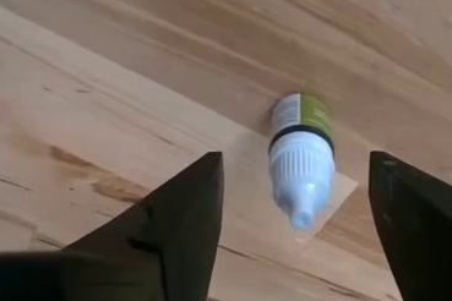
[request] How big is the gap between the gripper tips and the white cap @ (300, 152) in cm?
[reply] roughly 0.9 centimeters
